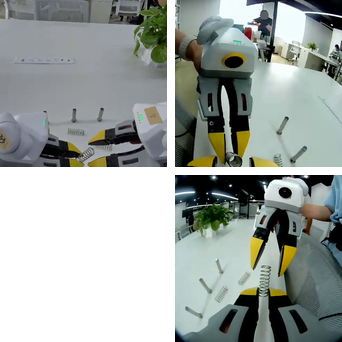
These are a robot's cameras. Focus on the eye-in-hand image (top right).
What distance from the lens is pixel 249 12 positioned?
12.054ft

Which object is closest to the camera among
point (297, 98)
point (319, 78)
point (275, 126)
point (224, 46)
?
point (224, 46)

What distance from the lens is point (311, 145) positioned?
27.6 cm

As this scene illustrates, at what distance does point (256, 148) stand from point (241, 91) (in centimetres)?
15.7

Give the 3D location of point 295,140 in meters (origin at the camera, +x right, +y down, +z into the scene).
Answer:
(0.113, 0.151, 0.282)

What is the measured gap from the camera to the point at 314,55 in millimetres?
3410

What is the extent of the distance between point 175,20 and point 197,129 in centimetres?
382.2

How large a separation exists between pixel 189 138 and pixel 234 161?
0.195m

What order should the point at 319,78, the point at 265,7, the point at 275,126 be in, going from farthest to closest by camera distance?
the point at 265,7 → the point at 319,78 → the point at 275,126

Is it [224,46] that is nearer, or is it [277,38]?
[224,46]

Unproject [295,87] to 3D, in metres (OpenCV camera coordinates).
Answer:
(0.198, 0.017, 0.587)

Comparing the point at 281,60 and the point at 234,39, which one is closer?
the point at 234,39

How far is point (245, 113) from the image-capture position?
157 mm

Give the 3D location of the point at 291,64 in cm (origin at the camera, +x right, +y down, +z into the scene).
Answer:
(123.4, -73.2, 410.2)

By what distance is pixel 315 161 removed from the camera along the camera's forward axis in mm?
228

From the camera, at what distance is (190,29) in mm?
3485

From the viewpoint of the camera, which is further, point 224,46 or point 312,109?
point 312,109

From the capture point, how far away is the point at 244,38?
13.4 centimetres

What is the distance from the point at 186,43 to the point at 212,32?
112 millimetres

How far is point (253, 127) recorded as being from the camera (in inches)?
11.61

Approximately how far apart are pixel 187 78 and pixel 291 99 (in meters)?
2.160

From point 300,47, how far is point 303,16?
5.624ft

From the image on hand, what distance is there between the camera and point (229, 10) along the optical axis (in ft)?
11.673
